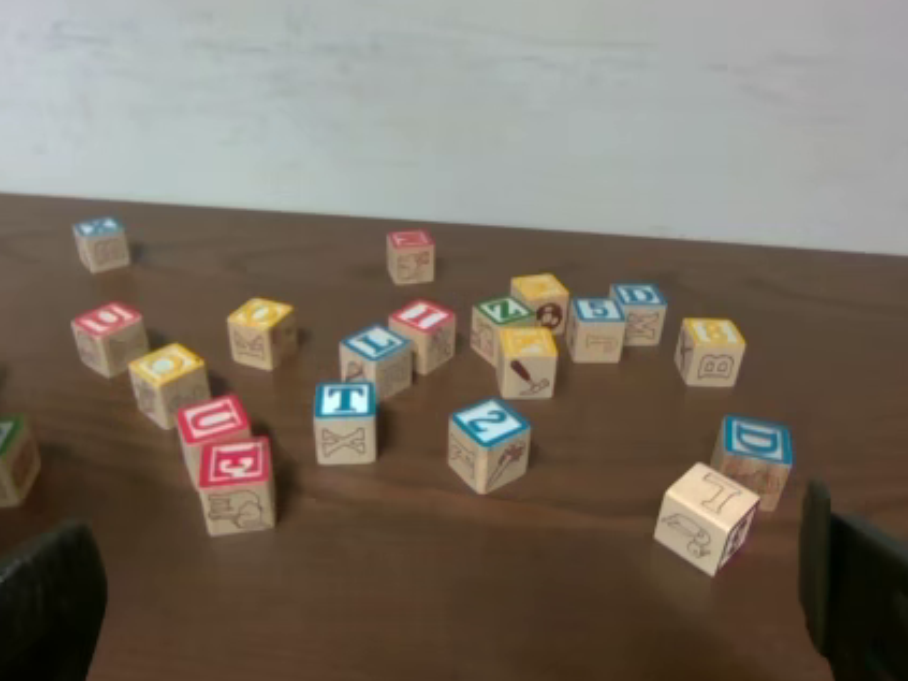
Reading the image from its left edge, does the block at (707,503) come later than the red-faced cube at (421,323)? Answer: yes
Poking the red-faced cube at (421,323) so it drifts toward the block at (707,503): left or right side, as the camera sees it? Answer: left
